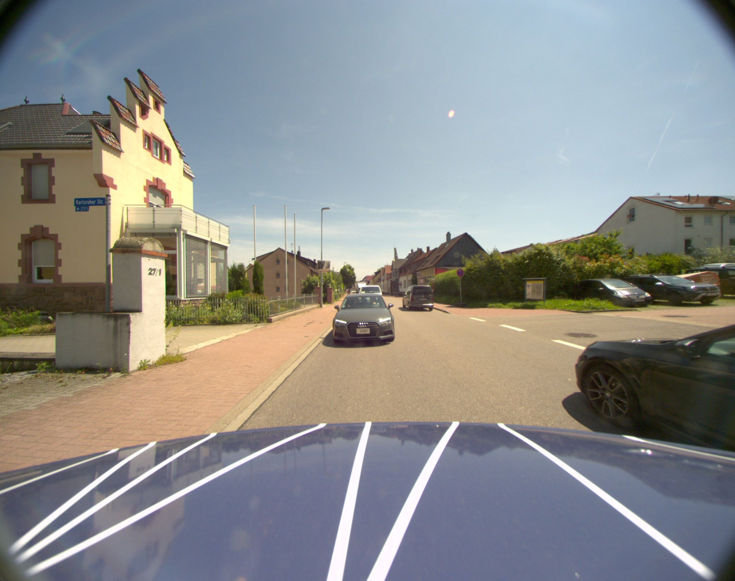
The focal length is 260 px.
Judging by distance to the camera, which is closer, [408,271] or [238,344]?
[238,344]

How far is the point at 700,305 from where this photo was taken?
1387cm

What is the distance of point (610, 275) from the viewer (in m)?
17.3

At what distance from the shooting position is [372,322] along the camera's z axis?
23.4ft

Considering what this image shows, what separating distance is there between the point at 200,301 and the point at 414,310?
1386cm

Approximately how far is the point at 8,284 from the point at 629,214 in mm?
61040

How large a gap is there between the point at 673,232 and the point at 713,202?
24.3ft

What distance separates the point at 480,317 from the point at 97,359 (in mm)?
14465

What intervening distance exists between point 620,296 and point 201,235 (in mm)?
22880

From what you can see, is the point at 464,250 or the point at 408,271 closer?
the point at 464,250

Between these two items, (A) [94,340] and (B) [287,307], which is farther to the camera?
(B) [287,307]

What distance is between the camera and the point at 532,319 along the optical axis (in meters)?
12.2

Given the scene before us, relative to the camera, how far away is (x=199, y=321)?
1133cm

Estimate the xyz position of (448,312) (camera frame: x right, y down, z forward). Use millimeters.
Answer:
(5372, 1255, 17367)

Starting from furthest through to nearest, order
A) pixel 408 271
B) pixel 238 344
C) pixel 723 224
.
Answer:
pixel 408 271 > pixel 723 224 > pixel 238 344

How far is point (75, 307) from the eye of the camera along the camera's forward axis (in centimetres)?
1165

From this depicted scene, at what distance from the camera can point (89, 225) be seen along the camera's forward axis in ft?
38.4

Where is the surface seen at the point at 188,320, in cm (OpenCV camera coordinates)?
(-810, 120, 1162)

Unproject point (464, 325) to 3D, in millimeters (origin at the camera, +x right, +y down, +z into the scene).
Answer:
(4135, 1388, 11219)

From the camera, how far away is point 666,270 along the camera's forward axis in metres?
17.5

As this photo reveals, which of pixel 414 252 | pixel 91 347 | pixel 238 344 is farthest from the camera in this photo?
pixel 414 252

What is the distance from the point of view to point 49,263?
39.4 feet

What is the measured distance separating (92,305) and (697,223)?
57.3 meters
